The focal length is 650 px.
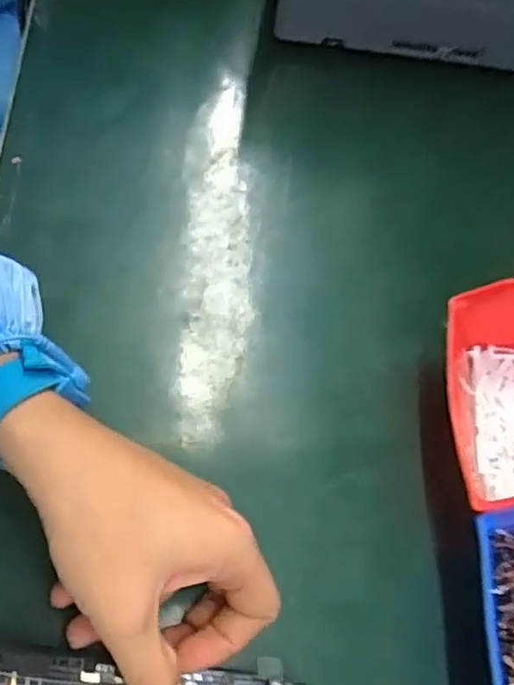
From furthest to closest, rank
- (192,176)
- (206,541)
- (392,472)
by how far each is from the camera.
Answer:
1. (192,176)
2. (392,472)
3. (206,541)

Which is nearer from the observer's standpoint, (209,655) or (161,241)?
(209,655)

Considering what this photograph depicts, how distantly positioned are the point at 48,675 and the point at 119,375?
6.37 inches

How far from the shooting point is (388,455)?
1.232 feet

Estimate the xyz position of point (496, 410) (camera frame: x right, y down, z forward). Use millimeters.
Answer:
(124, 39, 385)

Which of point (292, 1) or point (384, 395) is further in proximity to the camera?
point (292, 1)

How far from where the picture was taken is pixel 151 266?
402mm

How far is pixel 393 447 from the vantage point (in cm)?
37.8

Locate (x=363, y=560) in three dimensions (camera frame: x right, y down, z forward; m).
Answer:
(0.051, 0.115, 0.350)

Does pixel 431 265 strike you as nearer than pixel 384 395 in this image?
No

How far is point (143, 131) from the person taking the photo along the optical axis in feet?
1.48

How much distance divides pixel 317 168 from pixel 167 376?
0.18 metres

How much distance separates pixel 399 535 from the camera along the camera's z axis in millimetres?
358

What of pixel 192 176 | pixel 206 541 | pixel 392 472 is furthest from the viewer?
pixel 192 176

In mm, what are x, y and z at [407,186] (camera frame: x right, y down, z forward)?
(90, -98, 458)

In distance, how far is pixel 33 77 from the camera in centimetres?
45.5

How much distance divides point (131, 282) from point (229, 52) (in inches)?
8.00

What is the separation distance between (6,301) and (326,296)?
201 mm

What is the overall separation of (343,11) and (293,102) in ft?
0.20

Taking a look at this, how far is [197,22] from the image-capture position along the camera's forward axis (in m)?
0.50

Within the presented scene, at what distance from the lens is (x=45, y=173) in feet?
1.35

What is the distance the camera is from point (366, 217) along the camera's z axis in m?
0.44

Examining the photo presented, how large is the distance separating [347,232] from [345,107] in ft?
0.35
